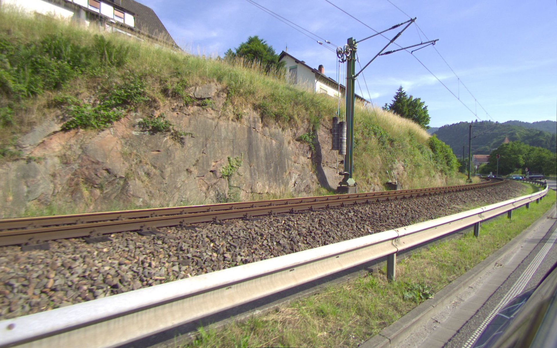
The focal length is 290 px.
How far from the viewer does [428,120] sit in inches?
1988

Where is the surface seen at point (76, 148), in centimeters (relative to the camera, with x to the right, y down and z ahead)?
(-509, -54, 739)

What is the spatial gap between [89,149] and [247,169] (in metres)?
5.30

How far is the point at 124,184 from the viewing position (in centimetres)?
786

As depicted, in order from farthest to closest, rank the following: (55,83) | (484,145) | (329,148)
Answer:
(484,145)
(329,148)
(55,83)

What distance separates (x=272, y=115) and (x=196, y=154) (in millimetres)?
4309

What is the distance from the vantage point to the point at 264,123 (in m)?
12.3

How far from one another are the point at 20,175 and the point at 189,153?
420 centimetres

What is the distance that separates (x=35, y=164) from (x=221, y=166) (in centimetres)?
511

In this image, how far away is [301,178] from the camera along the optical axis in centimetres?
1347

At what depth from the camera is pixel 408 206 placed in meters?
8.11

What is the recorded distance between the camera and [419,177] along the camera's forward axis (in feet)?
70.5

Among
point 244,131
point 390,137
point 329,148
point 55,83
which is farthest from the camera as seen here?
point 390,137

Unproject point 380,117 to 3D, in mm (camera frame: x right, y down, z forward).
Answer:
(7534, -3641, 20484)

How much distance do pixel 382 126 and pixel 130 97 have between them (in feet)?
56.0

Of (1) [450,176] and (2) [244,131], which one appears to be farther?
(1) [450,176]

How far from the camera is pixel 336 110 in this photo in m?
14.4

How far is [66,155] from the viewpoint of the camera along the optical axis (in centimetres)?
720

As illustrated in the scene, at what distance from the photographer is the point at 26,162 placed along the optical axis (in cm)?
664

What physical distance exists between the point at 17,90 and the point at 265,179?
25.3ft

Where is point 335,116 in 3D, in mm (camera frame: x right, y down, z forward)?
(2993, -2597, 14224)

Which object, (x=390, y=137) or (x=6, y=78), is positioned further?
(x=390, y=137)

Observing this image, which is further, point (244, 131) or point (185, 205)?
point (244, 131)
